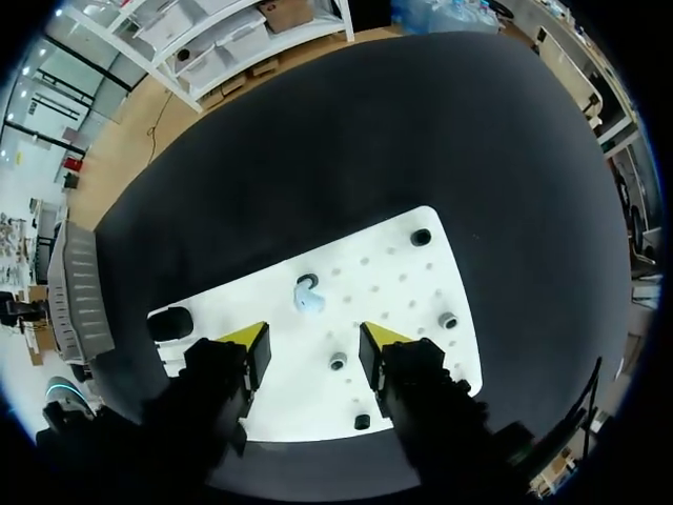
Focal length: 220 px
[request] the camera and the spot at pixel (272, 114) less than 100 mm apart?
A: Yes B: No
[reply] B
[request] the camera and the spot at pixel (466, 377) less than 200 mm apart?
A: No B: Yes
[reply] B
[request] the camera and the spot at pixel (198, 267) less than 310 mm apart?
A: No B: Yes
[reply] B
[request] the camera and the spot at pixel (489, 105) less than 70 mm apart?
A: No B: Yes
[reply] A
[request] the camera and the spot at pixel (445, 334) less than 300 mm apart?
A: No B: Yes
[reply] B
[request] the camera and the spot at pixel (427, 184) less than 100 mm apart?
A: Yes B: No
[reply] B
[request] What is the depth value of the spot at pixel (321, 189)?
A: 165 mm B: 90 mm
[reply] A
